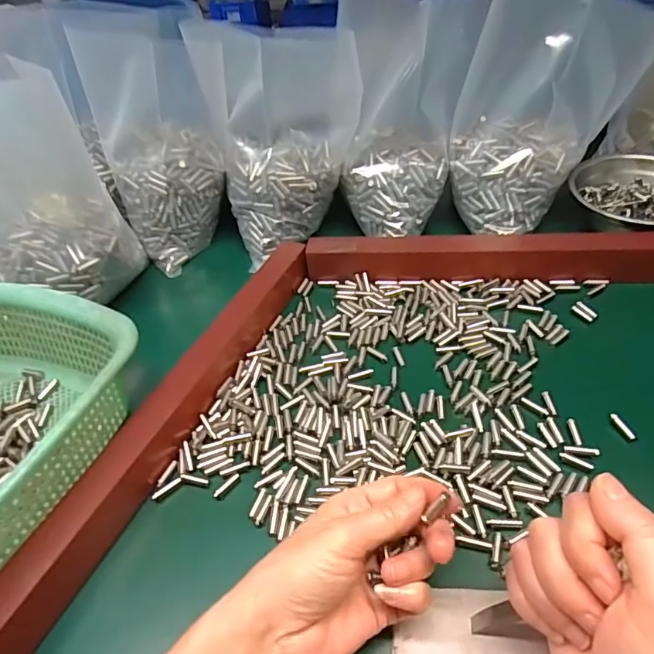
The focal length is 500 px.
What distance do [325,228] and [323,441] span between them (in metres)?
0.272

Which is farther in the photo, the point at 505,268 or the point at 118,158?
the point at 118,158

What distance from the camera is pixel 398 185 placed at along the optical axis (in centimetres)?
48.7

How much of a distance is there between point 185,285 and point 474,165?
34.1cm

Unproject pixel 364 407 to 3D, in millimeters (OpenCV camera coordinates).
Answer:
(28, 61, 375)

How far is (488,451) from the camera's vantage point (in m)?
0.340

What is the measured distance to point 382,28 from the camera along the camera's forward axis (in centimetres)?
44.0

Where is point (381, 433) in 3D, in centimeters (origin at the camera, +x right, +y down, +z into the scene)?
(3.8, 7.5, 35.3)

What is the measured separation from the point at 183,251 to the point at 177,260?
0.013 metres

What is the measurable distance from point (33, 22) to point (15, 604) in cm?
46.7

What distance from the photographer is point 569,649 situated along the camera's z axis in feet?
0.711

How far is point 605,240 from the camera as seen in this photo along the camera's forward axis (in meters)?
0.463

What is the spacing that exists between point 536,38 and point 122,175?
1.318 ft

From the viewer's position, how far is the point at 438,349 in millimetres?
413

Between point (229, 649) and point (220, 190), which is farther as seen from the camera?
point (220, 190)

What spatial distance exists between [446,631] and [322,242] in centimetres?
33.2

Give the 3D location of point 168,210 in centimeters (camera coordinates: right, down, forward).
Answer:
(-16.1, -11.8, 50.5)

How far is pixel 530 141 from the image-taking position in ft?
1.575

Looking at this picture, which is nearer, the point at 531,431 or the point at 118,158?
the point at 531,431

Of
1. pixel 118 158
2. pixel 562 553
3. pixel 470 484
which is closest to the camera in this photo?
pixel 562 553

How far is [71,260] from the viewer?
0.434 meters

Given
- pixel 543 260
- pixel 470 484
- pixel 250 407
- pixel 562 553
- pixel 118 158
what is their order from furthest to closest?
pixel 118 158 → pixel 543 260 → pixel 250 407 → pixel 470 484 → pixel 562 553

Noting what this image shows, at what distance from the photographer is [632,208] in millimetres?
472
